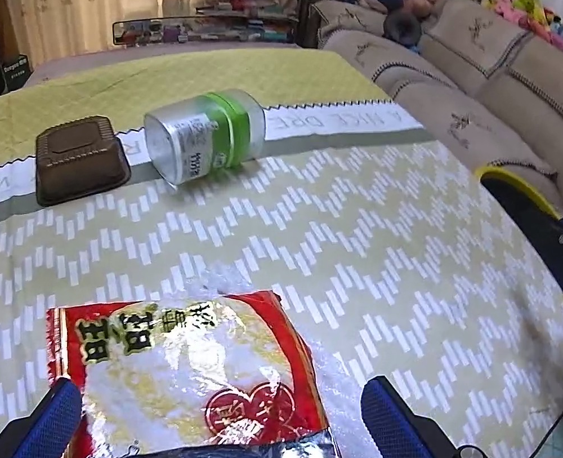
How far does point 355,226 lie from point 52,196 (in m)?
0.201

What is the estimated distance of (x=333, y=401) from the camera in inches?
5.34

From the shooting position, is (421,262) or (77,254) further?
(421,262)

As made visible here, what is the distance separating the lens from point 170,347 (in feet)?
0.387

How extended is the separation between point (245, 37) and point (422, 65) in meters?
1.208

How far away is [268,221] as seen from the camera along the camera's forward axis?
21.3cm

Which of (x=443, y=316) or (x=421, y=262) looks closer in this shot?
(x=443, y=316)

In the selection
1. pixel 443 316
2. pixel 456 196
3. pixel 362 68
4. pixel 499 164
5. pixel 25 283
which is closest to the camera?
pixel 25 283

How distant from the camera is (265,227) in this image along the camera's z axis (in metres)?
0.209

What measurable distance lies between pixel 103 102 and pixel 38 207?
0.135m

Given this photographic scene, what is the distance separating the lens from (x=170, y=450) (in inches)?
3.76

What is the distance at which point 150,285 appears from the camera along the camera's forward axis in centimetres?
16.6

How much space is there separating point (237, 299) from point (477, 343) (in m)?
0.153

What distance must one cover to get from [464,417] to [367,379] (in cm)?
6.5

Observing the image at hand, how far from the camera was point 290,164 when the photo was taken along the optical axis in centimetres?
25.9

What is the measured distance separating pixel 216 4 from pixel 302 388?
2739 mm

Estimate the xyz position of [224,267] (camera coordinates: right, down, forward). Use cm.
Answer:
(-3.0, 2.1, 18.2)

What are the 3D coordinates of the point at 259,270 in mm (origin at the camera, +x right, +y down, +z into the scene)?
(-12, 22, 185)

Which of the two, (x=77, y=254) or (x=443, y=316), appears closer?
(x=77, y=254)

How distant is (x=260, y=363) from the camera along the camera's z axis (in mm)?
121

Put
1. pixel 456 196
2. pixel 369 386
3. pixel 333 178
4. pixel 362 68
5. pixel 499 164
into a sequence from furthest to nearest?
pixel 362 68 > pixel 499 164 > pixel 456 196 > pixel 333 178 > pixel 369 386

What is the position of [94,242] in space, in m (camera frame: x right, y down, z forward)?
(-0.106, 0.005, 0.178)

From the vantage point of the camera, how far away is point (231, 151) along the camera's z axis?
22.1cm
